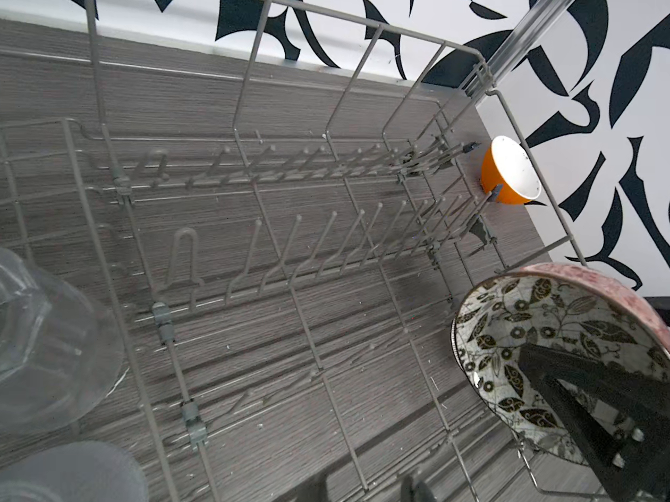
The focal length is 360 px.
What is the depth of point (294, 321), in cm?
35.6
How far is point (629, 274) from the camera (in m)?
0.619
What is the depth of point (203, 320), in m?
0.314
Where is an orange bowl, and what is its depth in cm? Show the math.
Position in the image: (506, 167)
Endpoints: (491, 143), (521, 204)
Apparent size = √((521 - 491)² + (204 - 143)²) = 68 px
True size ≈ 10.7 cm
Depth = focal length × true size / apparent size = 360 × 10.7 / 68 = 56.6 cm
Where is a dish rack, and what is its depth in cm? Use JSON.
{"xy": [163, 218], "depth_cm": 32.7}
